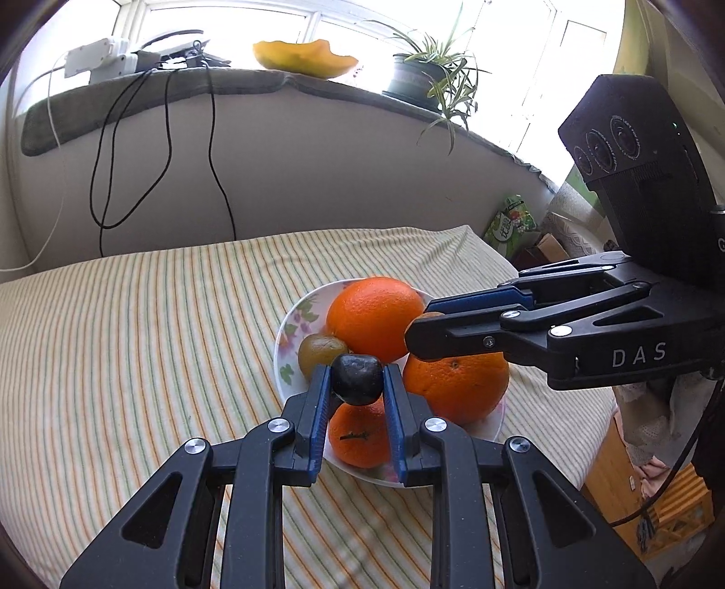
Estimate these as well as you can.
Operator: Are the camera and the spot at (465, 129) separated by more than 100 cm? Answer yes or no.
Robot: No.
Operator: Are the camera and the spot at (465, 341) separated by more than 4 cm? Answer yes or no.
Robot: Yes.
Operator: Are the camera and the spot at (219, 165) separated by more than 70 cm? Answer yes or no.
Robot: No.
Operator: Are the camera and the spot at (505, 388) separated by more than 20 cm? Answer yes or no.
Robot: No.
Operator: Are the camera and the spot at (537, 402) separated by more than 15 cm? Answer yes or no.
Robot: Yes.
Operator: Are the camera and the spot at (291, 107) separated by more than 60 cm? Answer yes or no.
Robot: No.
